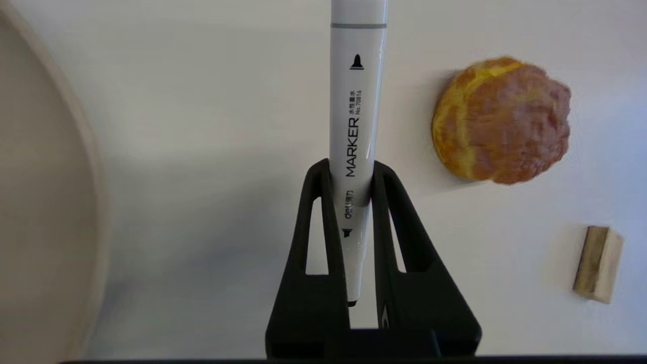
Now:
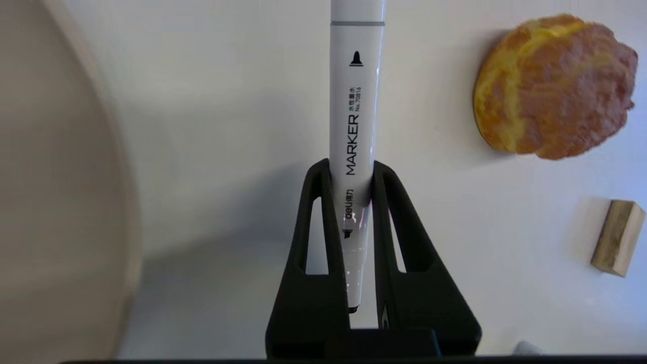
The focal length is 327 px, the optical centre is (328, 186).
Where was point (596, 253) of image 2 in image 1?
[577, 279]
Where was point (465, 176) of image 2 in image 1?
[429, 201]
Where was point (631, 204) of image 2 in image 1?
[606, 229]
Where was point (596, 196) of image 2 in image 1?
[569, 222]
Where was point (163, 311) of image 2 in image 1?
[138, 319]
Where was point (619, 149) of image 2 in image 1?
[590, 177]
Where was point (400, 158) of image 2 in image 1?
hidden
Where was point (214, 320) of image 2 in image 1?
[185, 330]
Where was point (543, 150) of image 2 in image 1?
[496, 176]
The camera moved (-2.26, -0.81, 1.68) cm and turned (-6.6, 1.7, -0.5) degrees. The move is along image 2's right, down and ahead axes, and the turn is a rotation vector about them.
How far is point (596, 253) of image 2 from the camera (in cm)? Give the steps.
In image 1: (577, 279)
Lens distortion: small
Corrected for the turn = (577, 279) rotated by (6.6, -1.7, 0.5) degrees = (555, 240)
Disparity in x = 555 - 596 = -41 px
Pixels from centre = 555 - 328 = 227 px
Depth = (focal length * move right - pixels from centre * move ahead) / disparity = (327 * (-2.26) - 227 * 1.68) / (-41) = (-739.02 - 381.36) / (-41) = -1120.38 / (-41) = 27.3 cm
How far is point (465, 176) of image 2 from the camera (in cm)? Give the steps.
In image 1: (429, 201)
Lens distortion: small
Corrected for the turn = (429, 201) rotated by (6.6, -1.7, 0.5) degrees = (419, 164)
Disparity in x = 419 - 465 = -46 px
Pixels from centre = 419 - 328 = 91 px
Depth = (focal length * move right - pixels from centre * move ahead) / disparity = (327 * (-2.26) - 91 * 1.68) / (-46) = (-739.02 - 152.88) / (-46) = -891.9 / (-46) = 19.4 cm
